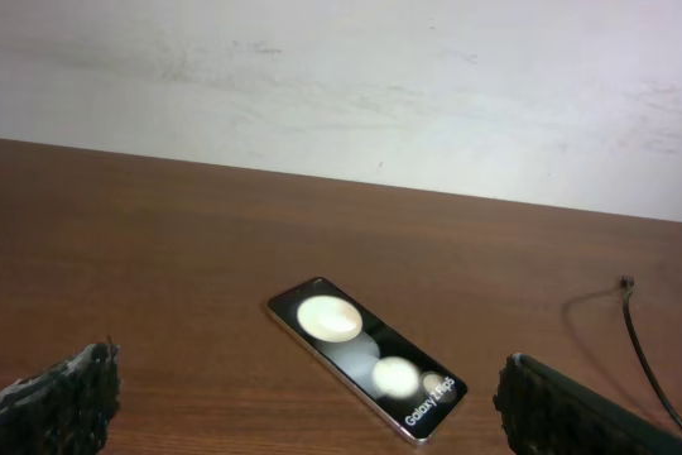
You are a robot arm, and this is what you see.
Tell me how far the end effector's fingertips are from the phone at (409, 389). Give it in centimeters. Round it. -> 24
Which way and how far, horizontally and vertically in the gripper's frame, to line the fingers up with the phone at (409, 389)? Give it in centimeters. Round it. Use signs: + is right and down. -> 7, 17
